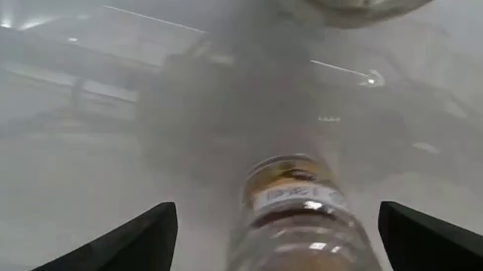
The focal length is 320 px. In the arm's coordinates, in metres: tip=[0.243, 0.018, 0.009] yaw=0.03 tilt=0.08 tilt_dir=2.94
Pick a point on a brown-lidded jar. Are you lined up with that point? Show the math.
Brown-lidded jar: pixel (303, 240)
Where the gripper would land: (282, 214)
Offset right in the picture ≈ 0.004 m
Offset up in the picture ≈ 0.012 m (as if seen from straight overhead; perspective puts the point's pixel below the landing spot)
Picture right, in the arm's axes = (cos(yaw), sin(yaw)) = (cos(0.03), sin(0.03)) = (1.000, 0.030)
Picture up, in the arm's axes = (-sin(yaw), cos(yaw)) = (-0.030, 1.000)
Move = offset right * picture right + offset up * picture up = 0.004 * (1.000, 0.030) + 0.012 * (-0.030, 1.000) = (0.004, 0.012) m
Target = tip + move = (0.243, 0.018) + (0.004, 0.012) = (0.247, 0.030) m
Distance to move = sqrt(0.004^2 + 0.012^2) = 0.013 m
Lined up (within 0.02 m)? 0.013 < 0.02, so yes
